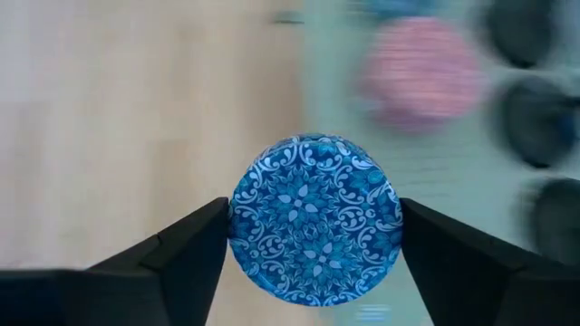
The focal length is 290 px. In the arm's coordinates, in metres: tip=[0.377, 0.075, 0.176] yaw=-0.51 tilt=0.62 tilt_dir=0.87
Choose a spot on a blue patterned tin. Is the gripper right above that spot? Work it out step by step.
Blue patterned tin: at (315, 225)
Spot straight below the gripper: (317, 210)
Offset right in the picture ≈ -0.002 m
Offset up in the picture ≈ -0.006 m
Picture right, in the arm's axes = (cos(yaw), sin(yaw)) = (cos(-0.51), sin(-0.51)) = (0.873, -0.488)
Picture up, in the arm's axes = (-sin(yaw), cos(yaw)) = (0.488, 0.873)
Move = offset right * picture right + offset up * picture up = -0.002 * (0.873, -0.488) + (-0.006) * (0.488, 0.873) = (-0.005, -0.004) m
New position = tip + move = (0.377, 0.075) + (-0.005, -0.004) = (0.372, 0.071) m
Length of the move = sqrt((-0.005)^2 + (-0.004)^2) = 0.006 m
Lined up (within 0.02 m)? 0.006 < 0.02, so yes
